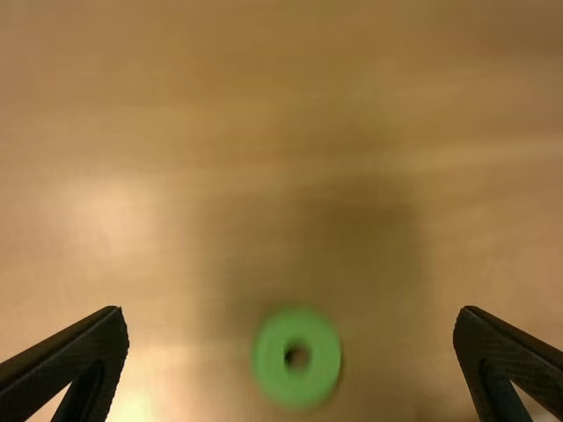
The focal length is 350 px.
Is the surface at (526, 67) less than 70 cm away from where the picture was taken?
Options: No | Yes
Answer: Yes
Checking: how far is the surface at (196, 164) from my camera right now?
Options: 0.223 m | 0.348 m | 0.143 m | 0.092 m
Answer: 0.223 m
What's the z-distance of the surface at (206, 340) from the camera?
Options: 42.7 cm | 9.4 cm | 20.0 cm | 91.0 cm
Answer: 20.0 cm
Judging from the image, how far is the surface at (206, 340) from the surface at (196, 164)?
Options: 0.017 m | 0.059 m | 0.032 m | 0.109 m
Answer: 0.109 m
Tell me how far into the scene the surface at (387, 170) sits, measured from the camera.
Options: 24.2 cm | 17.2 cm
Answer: 24.2 cm
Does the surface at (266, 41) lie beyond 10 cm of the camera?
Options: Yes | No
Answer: Yes
